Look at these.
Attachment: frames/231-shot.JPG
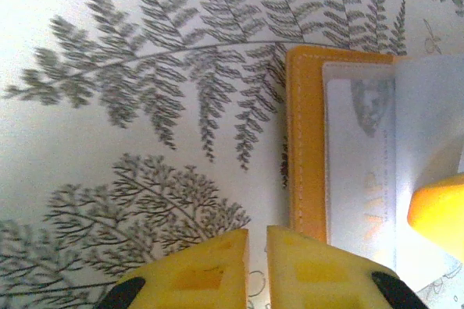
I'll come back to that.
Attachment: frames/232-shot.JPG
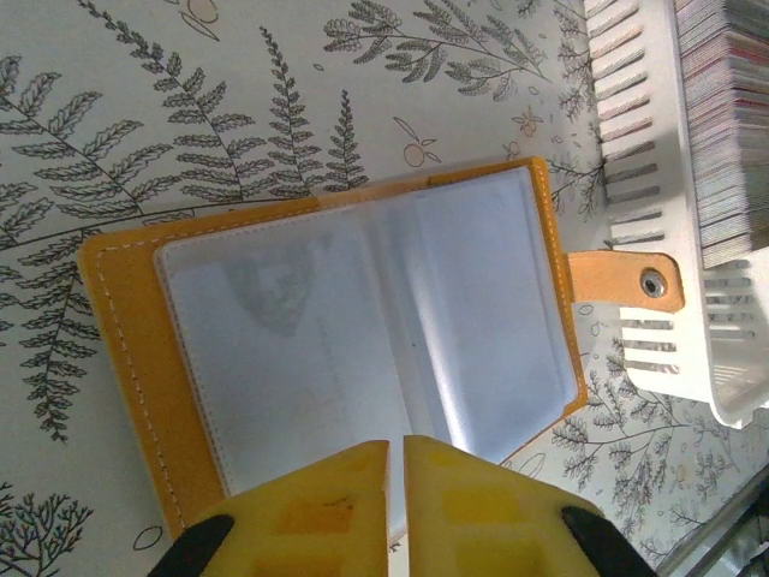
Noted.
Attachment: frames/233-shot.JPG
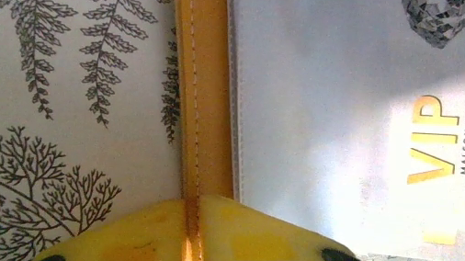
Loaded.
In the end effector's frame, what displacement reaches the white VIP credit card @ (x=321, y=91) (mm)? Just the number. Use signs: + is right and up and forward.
+35, +27, +18
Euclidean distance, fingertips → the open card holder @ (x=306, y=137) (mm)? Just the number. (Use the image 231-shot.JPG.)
37
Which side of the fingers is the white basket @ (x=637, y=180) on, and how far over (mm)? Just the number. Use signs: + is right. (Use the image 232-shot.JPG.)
+107
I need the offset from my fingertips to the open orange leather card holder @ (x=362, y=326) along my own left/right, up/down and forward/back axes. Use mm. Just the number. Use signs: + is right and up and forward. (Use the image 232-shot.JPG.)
-9, +6, +43
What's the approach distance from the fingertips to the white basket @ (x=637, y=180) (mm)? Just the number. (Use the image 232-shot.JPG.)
135
